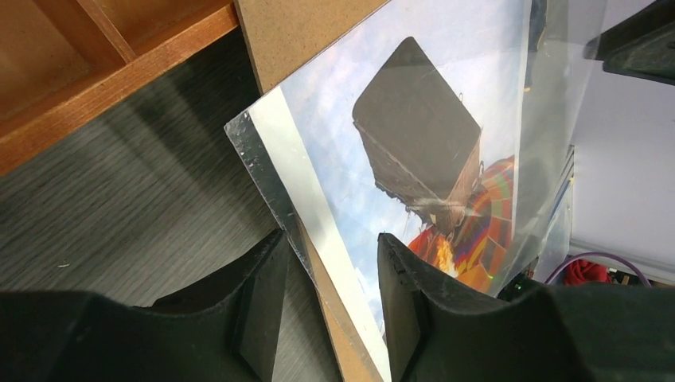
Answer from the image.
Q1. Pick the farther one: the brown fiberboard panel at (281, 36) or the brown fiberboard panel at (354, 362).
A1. The brown fiberboard panel at (354, 362)

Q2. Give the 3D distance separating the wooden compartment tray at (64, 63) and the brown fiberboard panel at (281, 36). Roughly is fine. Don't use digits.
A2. Three inches

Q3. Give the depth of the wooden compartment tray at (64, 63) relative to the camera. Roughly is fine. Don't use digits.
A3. Four inches

